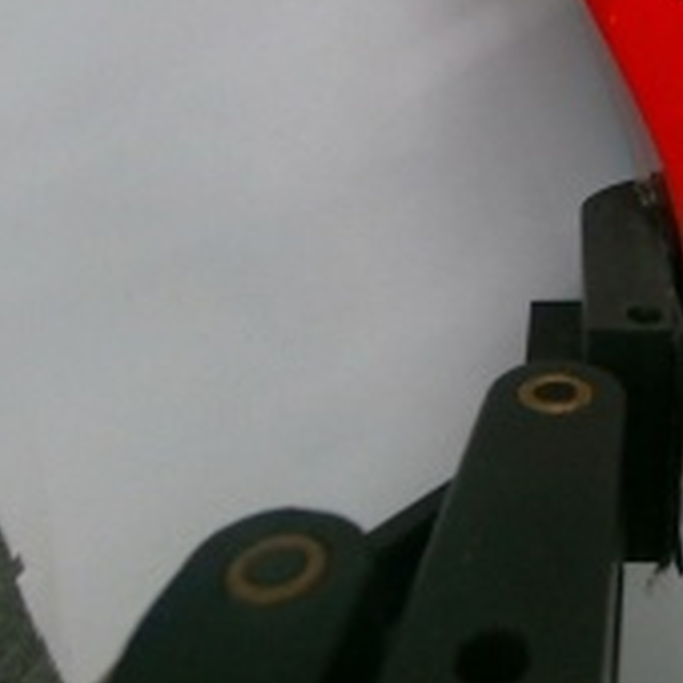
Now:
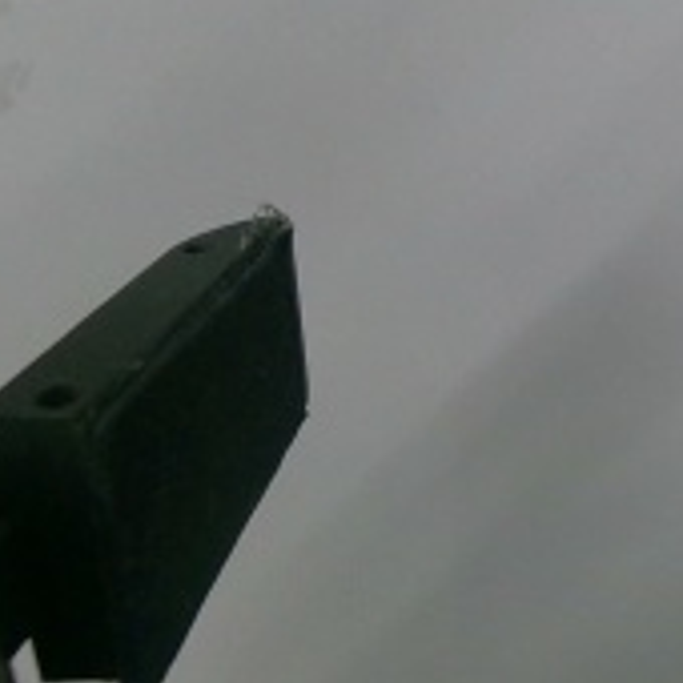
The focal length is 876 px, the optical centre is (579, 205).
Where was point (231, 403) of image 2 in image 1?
on the gripper
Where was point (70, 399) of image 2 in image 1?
on the gripper
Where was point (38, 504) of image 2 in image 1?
on the gripper
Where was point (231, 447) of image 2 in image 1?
on the gripper
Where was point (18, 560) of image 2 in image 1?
on the gripper
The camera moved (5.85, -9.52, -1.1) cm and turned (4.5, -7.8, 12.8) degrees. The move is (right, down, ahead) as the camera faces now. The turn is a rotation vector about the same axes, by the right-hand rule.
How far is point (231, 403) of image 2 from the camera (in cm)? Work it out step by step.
Same point in image 1: it moves with the camera, so can't triangulate
Estimated depth ≈ 8.0 cm
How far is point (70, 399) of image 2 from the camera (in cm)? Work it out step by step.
Same point in image 1: it moves with the camera, so can't triangulate
Estimated depth ≈ 6.4 cm
